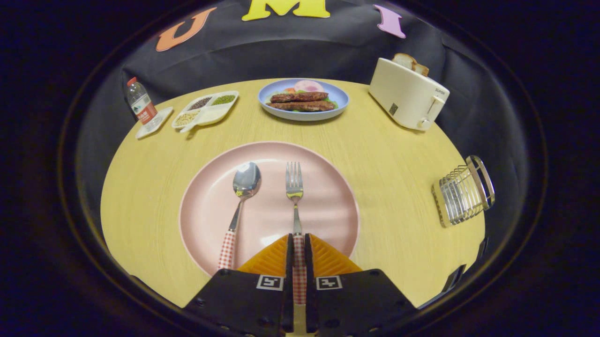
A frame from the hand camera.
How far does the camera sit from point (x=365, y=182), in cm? Point (x=365, y=182) sits about 20.0 cm away.
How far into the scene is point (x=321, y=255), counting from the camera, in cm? Looks like 9.8 cm.
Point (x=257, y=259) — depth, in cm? Looks like 8.8 cm.
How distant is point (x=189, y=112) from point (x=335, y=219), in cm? Around 39.7 cm, point to point.
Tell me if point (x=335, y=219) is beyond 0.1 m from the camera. Yep.
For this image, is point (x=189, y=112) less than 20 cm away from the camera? Nope.
